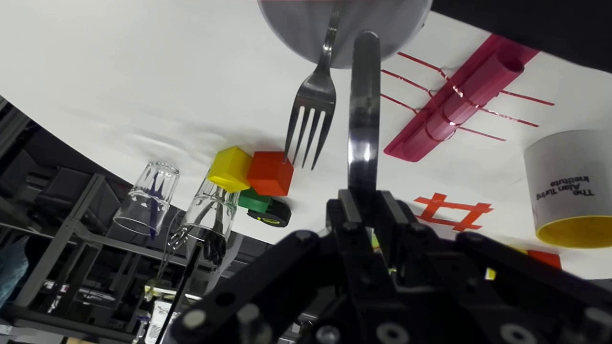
Who's farther from the camera here, the shiny metal fork @ (315, 93) or the slim silver metal knife @ (365, 110)?
(A) the slim silver metal knife (B) the shiny metal fork
B
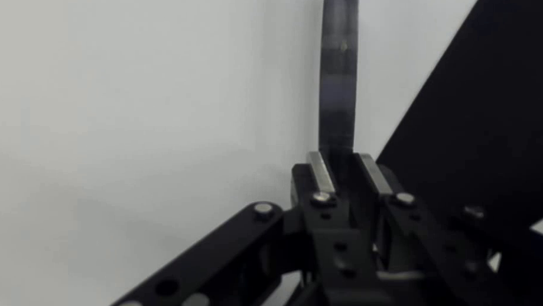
Who's farther from the camera here, the point at (88, 105) or the silver knife @ (339, 60)?
(A) the silver knife @ (339, 60) (B) the point at (88, 105)
B
